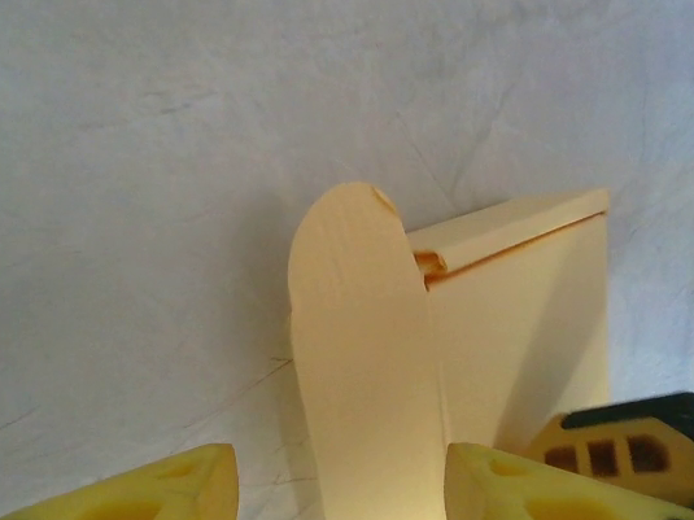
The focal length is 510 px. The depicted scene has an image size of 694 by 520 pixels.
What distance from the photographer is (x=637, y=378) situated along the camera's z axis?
356 millimetres

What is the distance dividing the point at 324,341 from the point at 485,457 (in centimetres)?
5.1

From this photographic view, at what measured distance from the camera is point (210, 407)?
0.466ft

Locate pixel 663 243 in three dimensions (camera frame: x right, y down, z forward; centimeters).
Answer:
(22.3, -1.2, 36.1)

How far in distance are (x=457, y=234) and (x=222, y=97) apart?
80 millimetres

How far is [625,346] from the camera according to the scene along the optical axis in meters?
0.336

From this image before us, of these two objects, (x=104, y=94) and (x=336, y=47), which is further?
(x=336, y=47)

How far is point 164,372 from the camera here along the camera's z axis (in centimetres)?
13.2

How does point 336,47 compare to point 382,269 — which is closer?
point 382,269

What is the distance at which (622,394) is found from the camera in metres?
0.342

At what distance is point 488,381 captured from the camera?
15.9 centimetres

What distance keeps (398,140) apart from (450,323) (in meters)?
0.071

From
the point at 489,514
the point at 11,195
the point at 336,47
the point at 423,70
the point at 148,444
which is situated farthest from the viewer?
the point at 423,70

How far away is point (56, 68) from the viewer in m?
0.111

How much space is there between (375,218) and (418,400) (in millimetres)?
53

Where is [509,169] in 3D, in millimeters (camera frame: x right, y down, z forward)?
(71, -40, 227)

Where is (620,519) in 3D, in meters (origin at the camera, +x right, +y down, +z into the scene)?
(0.035, 0.033, 0.064)

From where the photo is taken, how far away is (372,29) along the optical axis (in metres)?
0.169

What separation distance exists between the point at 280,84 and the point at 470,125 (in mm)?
90

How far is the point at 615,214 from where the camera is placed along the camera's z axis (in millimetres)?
304

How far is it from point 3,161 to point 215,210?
0.050 m

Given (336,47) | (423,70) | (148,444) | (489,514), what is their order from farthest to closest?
(423,70)
(336,47)
(148,444)
(489,514)
